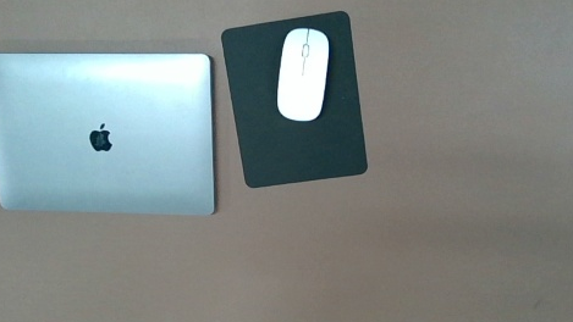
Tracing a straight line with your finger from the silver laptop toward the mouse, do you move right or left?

right

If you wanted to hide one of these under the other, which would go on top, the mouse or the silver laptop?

the silver laptop

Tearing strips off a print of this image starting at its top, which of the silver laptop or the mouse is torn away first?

the mouse

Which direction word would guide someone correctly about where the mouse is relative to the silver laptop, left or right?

right

